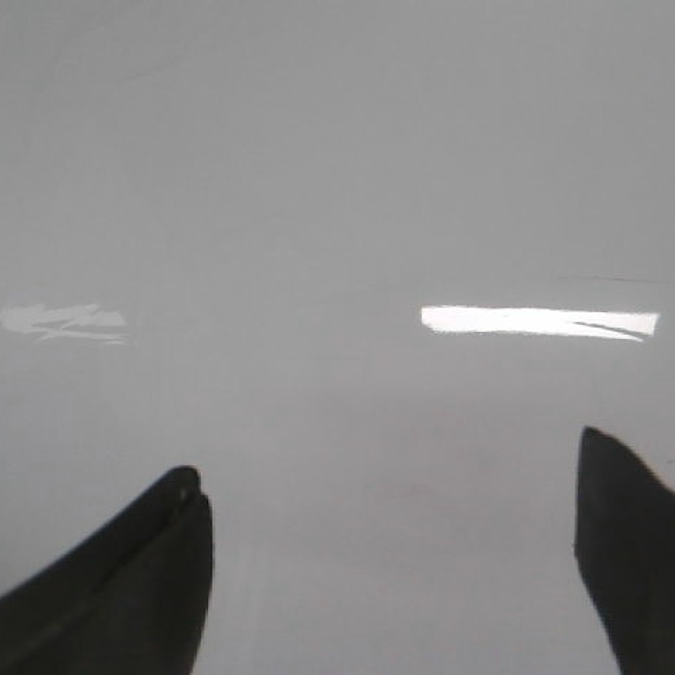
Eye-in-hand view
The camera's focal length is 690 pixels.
The lateral and vertical move bringing the gripper in line with the bare board at (388, 169) is 0 centimetres left and 1 centimetre up.
The forward distance from the fingertips along the approach axis to the bare board at (388, 169) is 32 centimetres.
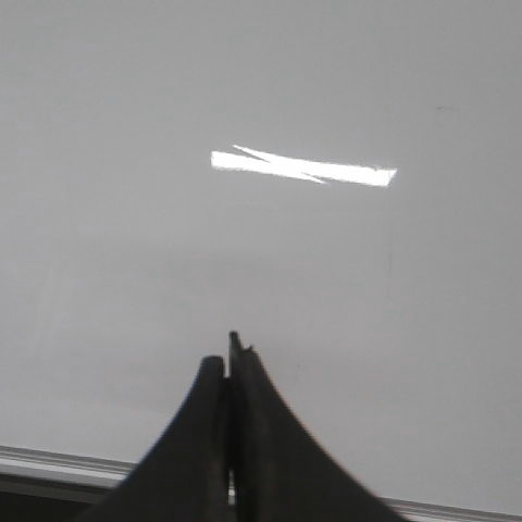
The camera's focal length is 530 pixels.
The lateral and vertical move bringing the gripper in line with the bottom rail at (10, 455) is 15 centimetres left and 18 centimetres down.
The forward distance from the fingertips along the approach axis to the bottom rail at (10, 455) is 19 centimetres.
